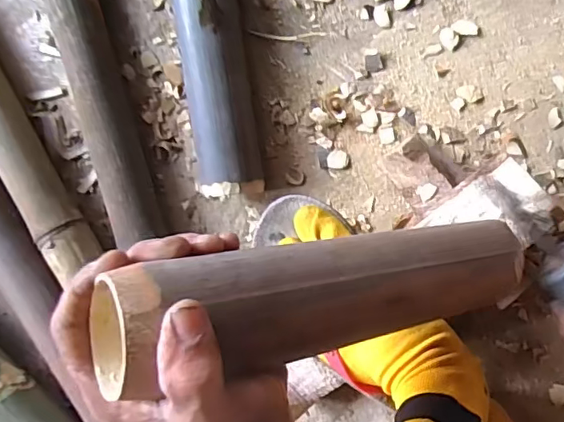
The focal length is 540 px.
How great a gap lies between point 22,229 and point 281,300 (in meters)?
0.383

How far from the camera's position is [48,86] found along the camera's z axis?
57.1 cm

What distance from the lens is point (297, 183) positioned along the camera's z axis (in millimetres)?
515

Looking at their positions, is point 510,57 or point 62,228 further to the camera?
point 62,228

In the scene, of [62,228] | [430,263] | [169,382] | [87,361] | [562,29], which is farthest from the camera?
[62,228]

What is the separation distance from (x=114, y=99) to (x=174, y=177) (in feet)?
0.295

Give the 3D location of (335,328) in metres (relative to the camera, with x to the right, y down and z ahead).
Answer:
(0.028, 0.060, 0.276)

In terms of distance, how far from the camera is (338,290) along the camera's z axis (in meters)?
0.268

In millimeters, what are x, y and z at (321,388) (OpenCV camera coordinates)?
(37, 159, 491)

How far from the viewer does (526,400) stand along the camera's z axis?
47.4cm

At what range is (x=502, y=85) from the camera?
0.457 m

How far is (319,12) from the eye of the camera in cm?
49.3

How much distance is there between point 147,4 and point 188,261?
374 millimetres

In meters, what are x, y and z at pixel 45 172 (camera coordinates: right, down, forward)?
(-0.223, -0.039, 0.549)

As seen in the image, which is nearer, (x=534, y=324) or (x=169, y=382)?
(x=169, y=382)

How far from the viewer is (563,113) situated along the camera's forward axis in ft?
1.456

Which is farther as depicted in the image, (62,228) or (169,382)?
(62,228)

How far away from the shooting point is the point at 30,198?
0.539m

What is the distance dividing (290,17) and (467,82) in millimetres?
176

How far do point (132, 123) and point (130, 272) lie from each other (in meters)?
0.332

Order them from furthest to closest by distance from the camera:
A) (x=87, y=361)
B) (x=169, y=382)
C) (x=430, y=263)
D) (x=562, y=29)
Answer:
(x=562, y=29) → (x=430, y=263) → (x=87, y=361) → (x=169, y=382)

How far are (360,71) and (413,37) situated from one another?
57mm

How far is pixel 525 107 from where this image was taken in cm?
45.2
